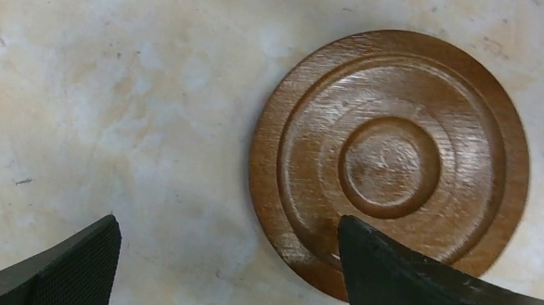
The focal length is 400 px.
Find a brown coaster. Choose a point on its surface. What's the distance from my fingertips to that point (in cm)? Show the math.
Where the fingertips would meet: pixel (228, 226), depth: about 14.9 cm
Brown coaster: pixel (390, 146), depth: about 16.2 cm
Forward = object depth - fingertip depth = 16.2 - 14.9 = 1.3 cm
Right of the fingertips: about 6.5 cm
Down from the fingertips: about -3.1 cm
Total distance = sqrt(forward^2 + right^2 + down^2) = sqrt(1.3^2 + 6.5^2 + (-3.1)^2) = 7.3 cm
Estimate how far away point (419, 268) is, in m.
0.095
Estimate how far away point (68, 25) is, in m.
0.168
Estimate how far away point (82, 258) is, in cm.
10.9
